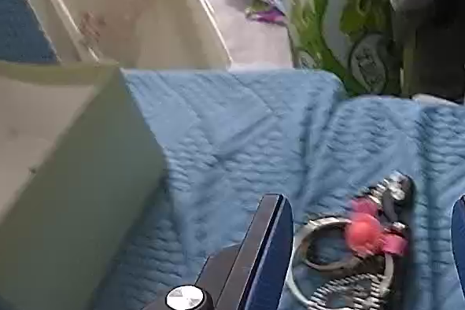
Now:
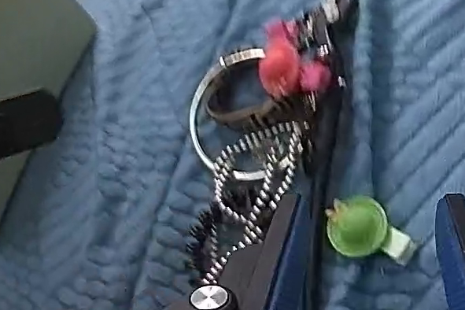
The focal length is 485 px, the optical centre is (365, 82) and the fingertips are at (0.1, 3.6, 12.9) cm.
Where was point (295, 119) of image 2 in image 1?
[372, 272]
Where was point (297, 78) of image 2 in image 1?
[380, 244]
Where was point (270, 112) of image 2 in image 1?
[356, 266]
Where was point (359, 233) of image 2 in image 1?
out of view
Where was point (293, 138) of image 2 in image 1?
[372, 285]
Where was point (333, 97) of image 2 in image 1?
[404, 259]
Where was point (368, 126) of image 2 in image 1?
[429, 280]
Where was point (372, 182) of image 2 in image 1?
out of view
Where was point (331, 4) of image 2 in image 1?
[395, 186]
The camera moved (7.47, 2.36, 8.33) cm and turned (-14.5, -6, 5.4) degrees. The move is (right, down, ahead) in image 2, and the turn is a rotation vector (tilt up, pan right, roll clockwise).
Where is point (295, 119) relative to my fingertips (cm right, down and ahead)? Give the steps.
In image 1: (372, 272)
Lens distortion: significant, but it mostly cancels in the depth
Without the rotation = (372, 272) rotated by (14.5, 6, -5.4) degrees = (433, 138)
Parallax in x = 433 − 295 = 138 px
Pixels from centre = 433 − 365 = 68 px
Depth = (focal length × move right − pixels from centre × move ahead) / parallax = (485 × 7.47 − 68 × 8.33) / 138 = (3622.95 − 566.44) / 138 = 3056.51 / 138 = 22.1 cm
Right of the camera = (x − centre x) × depth / focal length = (295 − 365) × 22.1 / 485 = -3.2 cm
Down from the camera = (y − centre y) × depth / focal length = (119 − 82) × 22.1 / 485 = 1.7 cm
From the fingertips = (right, down, depth) − fingertips = (-3.2, 1.7, 22.1) − (0.1, 3.6, 12.9) = (-3.3, -1.9, 9.2) cm
Between the fingers? no
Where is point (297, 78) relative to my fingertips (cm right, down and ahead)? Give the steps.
In image 1: (380, 244)
Lens distortion: small
Without the rotation = (380, 244) rotated by (14.5, 6, -5.4) degrees = (438, 112)
Parallax in x = 438 − 297 = 141 px
Pixels from centre = 438 − 365 = 73 px
Depth = (focal length × move right − pixels from centre × move ahead) / parallax = (485 × 7.47 − 73 × 8.33) / 141 = (3622.95 − 608.09) / 141 = 3014.86 / 141 = 21.4 cm
Right of the camera = (x − centre x) × depth / focal length = (297 − 365) × 21.4 / 485 = -3.0 cm
Down from the camera = (y − centre y) × depth / focal length = (78 − 82) × 21.4 / 485 = -0.2 cm
From the fingertips = (right, down, depth) − fingertips = (-3.0, -0.2, 21.4) − (0.1, 3.6, 12.9) = (-3.1, -3.8, 8.5) cm
Between the fingers? no
